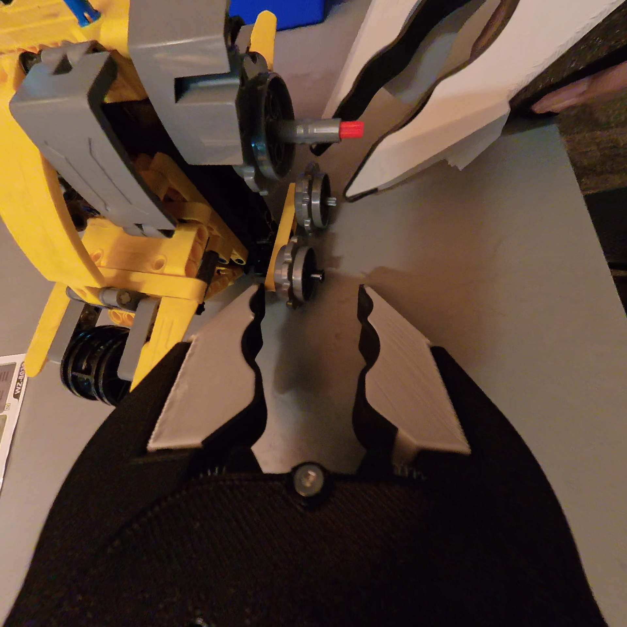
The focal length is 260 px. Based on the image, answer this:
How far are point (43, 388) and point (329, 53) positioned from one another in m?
0.344

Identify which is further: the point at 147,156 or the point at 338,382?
the point at 338,382

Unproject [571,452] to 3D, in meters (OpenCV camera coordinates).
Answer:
(0.118, 0.063, 0.120)

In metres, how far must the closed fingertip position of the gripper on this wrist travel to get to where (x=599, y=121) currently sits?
1.486

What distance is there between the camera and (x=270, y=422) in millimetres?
148

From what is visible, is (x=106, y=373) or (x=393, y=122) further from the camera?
(x=393, y=122)

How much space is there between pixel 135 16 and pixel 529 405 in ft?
0.650

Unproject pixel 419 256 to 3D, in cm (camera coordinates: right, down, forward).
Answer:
(6.5, -3.5, 16.1)

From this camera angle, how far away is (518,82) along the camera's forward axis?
0.086 metres

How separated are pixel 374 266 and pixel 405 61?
0.094 m

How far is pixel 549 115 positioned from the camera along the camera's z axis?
17.2cm

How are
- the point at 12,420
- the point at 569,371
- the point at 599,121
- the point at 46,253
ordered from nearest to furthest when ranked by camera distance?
the point at 46,253, the point at 569,371, the point at 12,420, the point at 599,121

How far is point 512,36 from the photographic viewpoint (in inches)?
3.34

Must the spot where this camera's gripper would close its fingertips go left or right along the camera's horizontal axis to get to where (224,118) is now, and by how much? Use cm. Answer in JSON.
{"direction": "left", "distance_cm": 2.4}

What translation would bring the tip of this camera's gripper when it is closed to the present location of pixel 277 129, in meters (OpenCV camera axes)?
(-0.012, -0.047, -0.065)

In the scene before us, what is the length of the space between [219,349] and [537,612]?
0.289ft

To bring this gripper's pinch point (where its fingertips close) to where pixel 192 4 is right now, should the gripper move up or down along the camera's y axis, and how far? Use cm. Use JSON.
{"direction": "up", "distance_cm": 5.7}

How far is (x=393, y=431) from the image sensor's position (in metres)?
0.065

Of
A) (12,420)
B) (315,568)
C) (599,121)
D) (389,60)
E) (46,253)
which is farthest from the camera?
(599,121)

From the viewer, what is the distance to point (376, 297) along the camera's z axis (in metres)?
0.120

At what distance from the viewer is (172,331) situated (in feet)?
0.305

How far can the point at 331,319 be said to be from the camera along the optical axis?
15.9 cm

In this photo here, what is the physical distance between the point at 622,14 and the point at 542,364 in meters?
0.128

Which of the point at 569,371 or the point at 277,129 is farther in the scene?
the point at 569,371

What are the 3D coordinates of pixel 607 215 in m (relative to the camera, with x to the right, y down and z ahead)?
(0.256, -0.085, 0.229)

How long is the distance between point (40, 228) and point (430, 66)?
7.09 inches

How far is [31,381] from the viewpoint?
18.4 cm
